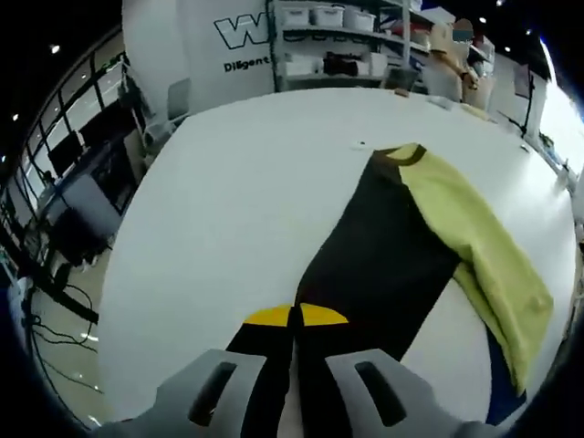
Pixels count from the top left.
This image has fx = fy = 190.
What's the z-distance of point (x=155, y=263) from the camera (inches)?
7.6 in
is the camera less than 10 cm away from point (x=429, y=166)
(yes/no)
No
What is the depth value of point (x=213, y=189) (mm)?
276 mm
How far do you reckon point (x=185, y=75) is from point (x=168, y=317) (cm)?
222.7 cm
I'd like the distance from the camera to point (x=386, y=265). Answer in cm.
16.1 cm
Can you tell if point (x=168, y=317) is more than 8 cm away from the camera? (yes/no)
Yes
